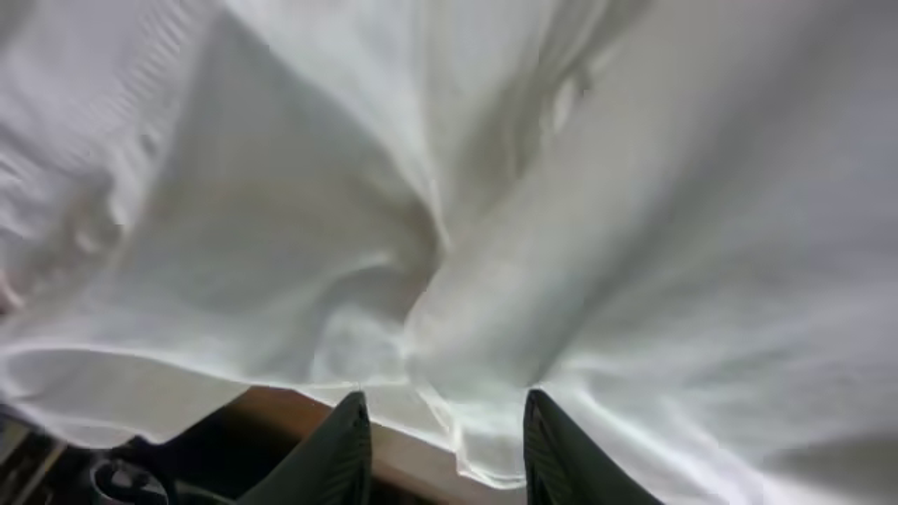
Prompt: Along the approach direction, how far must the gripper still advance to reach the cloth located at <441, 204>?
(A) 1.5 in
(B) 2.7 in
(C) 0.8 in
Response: C

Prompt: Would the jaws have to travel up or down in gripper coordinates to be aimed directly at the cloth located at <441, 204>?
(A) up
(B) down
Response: A

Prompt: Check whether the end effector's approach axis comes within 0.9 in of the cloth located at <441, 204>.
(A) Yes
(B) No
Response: B

